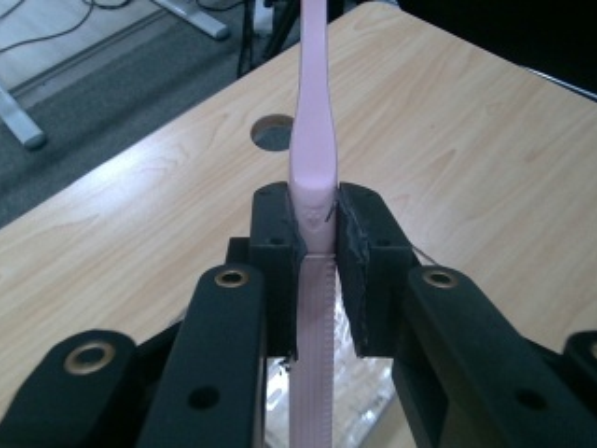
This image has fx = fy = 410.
Q1. Find the depth of the spot at (137, 335).
A) 11.1in
B) 2.6in
C) 1.3in
D) 5.4in
A1. A

Q2. Tell me: the spot at (349, 413) or the spot at (107, 32), which is nearer the camera?
A) the spot at (107, 32)
B) the spot at (349, 413)
A2. B

Q3. What's the depth of the spot at (148, 273) in this frame?
A) 7.1in
B) 4.1in
C) 12.1in
A3. C

Q4. What's the camera depth reading for the spot at (103, 353)?
A) 3.6in
B) 2.4in
C) 5.3in
A4. B

